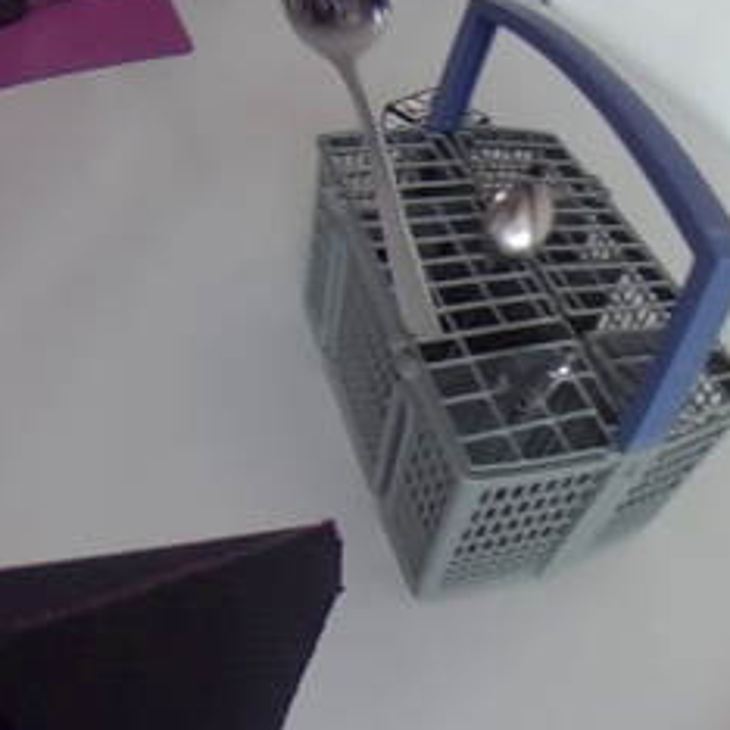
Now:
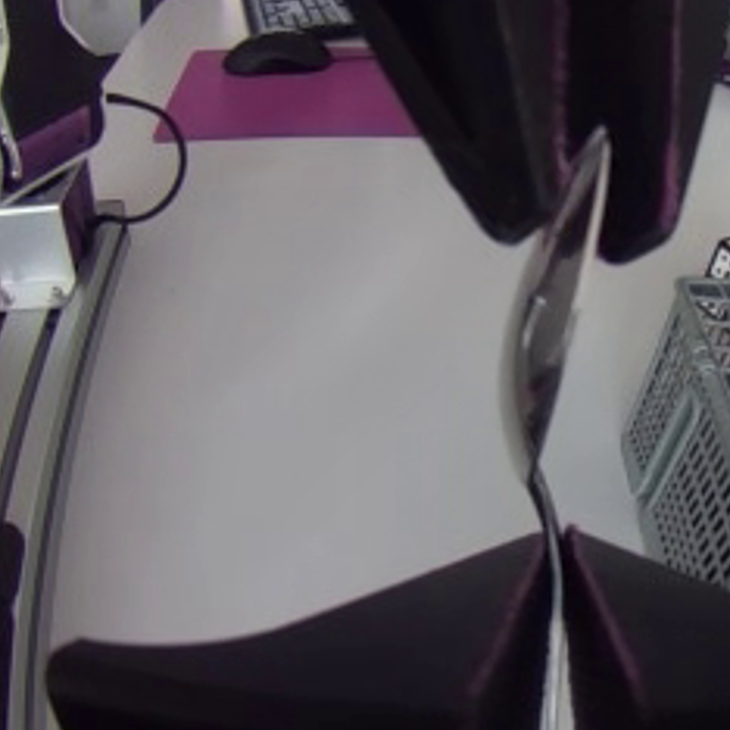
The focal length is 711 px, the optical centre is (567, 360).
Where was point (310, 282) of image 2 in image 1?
[14, 219]
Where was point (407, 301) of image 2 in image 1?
[100, 217]
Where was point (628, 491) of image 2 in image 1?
[315, 348]
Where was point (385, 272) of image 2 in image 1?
[80, 195]
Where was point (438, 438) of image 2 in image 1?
[136, 334]
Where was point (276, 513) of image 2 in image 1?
[5, 434]
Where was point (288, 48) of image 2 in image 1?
out of view
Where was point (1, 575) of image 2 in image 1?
out of view
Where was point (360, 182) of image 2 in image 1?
[55, 118]
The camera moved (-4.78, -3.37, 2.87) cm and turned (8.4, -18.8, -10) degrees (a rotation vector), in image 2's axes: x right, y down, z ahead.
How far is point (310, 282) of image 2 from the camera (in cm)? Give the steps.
In image 1: (14, 219)
Lens distortion: too large to triangulate
Depth by eye ≈ 46.5 cm
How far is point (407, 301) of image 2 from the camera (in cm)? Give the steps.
In image 1: (100, 217)
Lens distortion: too large to triangulate
Depth by eye ≈ 47.3 cm
